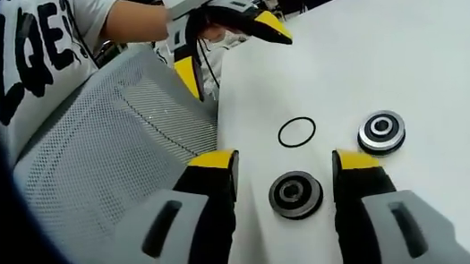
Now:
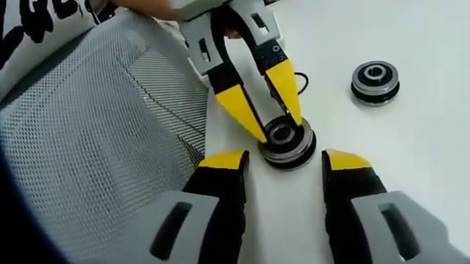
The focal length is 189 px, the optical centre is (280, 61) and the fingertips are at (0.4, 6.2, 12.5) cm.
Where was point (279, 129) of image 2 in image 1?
[288, 186]
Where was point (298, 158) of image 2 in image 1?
[308, 211]
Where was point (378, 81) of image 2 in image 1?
[384, 136]
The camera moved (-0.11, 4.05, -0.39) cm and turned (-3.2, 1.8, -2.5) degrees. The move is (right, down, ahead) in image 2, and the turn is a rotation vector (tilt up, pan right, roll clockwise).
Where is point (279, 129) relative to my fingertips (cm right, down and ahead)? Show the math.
Match in image 1: (288, 186)
Lens distortion: too large to triangulate
Estimated depth ≈ 13.4 cm
Right of the camera ≈ 0.0 cm
Down from the camera ≈ 5.0 cm
From the fingertips = (right, down, depth) - fingertips = (0.0, 5.0, 13.4) - (0.4, 6.2, 12.5) = (-0.4, -1.2, 0.9) cm
Would the fingertips close on that exact spot? maybe
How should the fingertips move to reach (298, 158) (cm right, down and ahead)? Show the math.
Match in image 1: (308, 211)
Lens distortion: too large to triangulate
Estimated depth ≈ 11.5 cm
Right of the camera ≈ 1.2 cm
Down from the camera ≈ 6.5 cm
From the fingertips = (right, down, depth) - fingertips = (1.2, 6.5, 11.5) - (0.4, 6.2, 12.5) = (0.8, 0.3, -1.0) cm
Would the fingertips close on that exact spot? yes
